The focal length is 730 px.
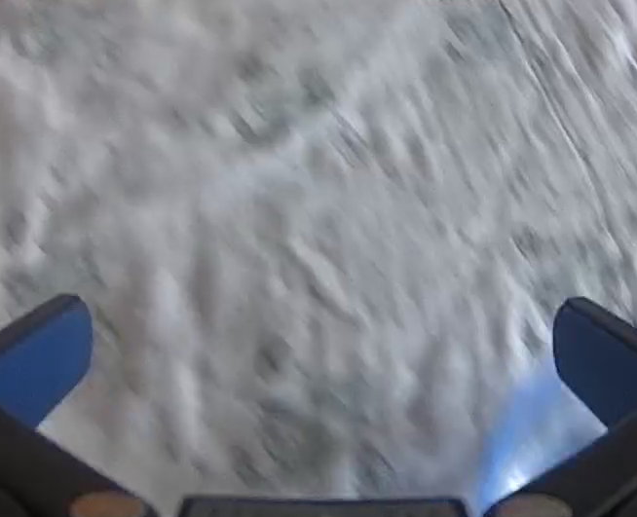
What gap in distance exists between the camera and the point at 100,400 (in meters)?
0.230

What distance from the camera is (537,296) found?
25.9 cm

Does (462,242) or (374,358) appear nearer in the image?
(374,358)

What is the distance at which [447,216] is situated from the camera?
271 mm

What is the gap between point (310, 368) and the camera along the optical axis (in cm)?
24.1

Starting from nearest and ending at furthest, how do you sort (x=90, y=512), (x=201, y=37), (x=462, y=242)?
(x=90, y=512) < (x=462, y=242) < (x=201, y=37)

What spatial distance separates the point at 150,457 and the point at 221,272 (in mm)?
70

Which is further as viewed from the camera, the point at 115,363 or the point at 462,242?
the point at 462,242

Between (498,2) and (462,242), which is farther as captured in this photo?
(498,2)

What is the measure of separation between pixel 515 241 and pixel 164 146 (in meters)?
0.140

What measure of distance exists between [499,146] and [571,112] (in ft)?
0.137

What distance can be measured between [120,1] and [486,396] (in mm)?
228

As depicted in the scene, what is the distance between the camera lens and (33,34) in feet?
0.961

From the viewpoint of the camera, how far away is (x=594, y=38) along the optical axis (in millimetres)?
320

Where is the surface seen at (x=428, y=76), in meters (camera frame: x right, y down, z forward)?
(0.047, -0.077, 0.301)

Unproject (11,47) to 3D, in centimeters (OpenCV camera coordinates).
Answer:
(-13.7, -8.9, 29.0)

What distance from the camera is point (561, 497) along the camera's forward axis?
68 millimetres

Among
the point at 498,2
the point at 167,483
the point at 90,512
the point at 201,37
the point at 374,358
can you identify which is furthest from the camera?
the point at 498,2

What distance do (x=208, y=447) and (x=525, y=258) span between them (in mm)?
133

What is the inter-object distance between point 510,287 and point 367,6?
0.475ft

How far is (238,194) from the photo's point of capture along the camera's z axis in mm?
267

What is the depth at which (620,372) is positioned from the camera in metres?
0.115

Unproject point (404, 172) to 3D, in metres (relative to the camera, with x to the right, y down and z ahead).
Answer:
(0.033, -0.033, 0.278)
